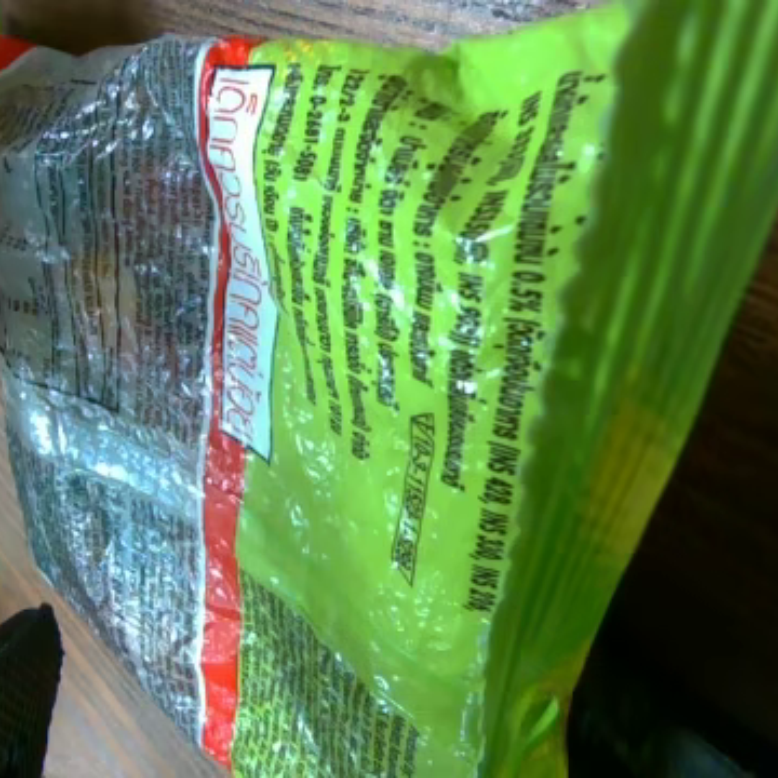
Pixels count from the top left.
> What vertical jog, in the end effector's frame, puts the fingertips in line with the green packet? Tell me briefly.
0.055 m up relative to the gripper axis.
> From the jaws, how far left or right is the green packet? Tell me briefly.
Roughly 0.007 m right for the green packet.
